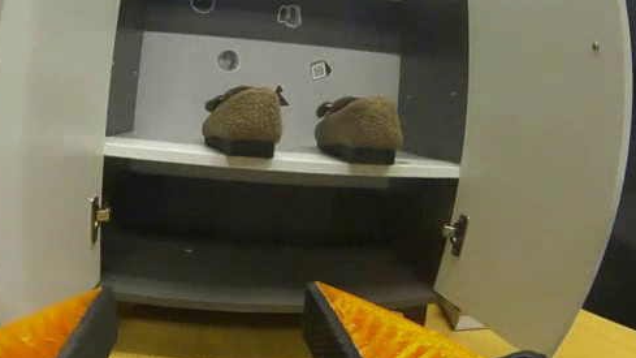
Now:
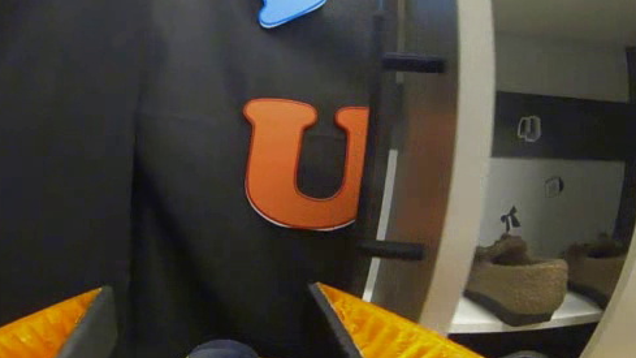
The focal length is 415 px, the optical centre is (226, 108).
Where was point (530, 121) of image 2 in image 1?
[290, 10]
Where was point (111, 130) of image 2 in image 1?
out of view
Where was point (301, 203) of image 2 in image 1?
hidden
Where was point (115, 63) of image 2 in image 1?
out of view
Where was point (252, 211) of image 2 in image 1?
hidden
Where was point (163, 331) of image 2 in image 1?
out of view
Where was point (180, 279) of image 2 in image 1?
out of view
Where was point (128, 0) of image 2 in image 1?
out of view
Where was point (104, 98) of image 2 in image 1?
out of view
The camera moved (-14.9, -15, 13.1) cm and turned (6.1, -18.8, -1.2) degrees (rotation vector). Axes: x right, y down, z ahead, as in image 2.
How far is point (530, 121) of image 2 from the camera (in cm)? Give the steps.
Match in image 1: (290, 10)
Lens distortion: too large to triangulate
Depth: about 57.1 cm
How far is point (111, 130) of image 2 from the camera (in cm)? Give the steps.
Match in image 1: out of view, so can't triangulate
Depth: about 85.5 cm
